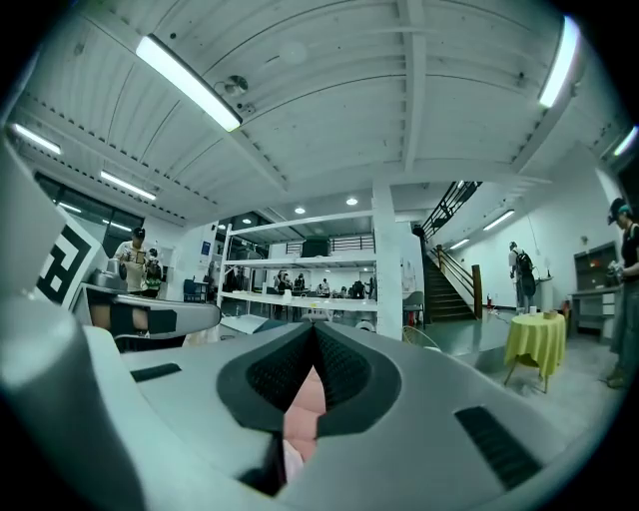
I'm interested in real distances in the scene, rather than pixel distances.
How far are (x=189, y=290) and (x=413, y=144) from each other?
6.125m

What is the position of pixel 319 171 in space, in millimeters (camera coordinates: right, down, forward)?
(31, -1228, 2156)

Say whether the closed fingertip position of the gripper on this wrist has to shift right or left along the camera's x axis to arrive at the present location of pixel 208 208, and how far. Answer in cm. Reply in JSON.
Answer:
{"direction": "left", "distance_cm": 259.2}

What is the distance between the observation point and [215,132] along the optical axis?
1343mm

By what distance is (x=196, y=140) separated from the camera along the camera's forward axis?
138.4 centimetres

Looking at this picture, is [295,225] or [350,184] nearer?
[295,225]

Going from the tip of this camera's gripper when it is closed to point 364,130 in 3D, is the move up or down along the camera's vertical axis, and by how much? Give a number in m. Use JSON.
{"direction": "up", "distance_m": 1.445}

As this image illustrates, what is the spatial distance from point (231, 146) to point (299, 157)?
934 mm

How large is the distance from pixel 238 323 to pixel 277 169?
2239mm

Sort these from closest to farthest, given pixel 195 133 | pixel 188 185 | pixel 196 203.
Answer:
pixel 195 133 → pixel 188 185 → pixel 196 203

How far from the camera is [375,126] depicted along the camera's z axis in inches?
53.02

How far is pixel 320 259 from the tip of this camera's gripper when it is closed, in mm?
1275

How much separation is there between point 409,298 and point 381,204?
1.966 metres

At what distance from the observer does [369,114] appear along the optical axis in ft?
3.987

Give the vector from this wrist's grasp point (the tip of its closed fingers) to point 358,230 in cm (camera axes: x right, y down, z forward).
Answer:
(50.1, -30.5, 163.1)

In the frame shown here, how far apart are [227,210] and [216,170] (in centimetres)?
117.0

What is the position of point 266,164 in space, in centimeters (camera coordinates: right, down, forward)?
(-71.1, -122.0, 188.7)

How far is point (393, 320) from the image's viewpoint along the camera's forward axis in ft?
4.297

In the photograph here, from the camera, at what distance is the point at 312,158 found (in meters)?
1.906

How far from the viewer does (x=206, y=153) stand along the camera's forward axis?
1629 mm

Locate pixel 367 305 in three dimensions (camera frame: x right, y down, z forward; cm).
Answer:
(41.3, 44.3, 115.4)

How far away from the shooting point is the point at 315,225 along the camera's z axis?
1625 millimetres

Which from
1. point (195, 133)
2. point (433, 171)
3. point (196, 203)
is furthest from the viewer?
point (196, 203)

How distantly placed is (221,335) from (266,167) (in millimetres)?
2615

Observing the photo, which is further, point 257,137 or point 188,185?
point 188,185

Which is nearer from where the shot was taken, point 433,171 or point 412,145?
point 412,145

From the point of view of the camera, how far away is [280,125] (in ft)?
4.553
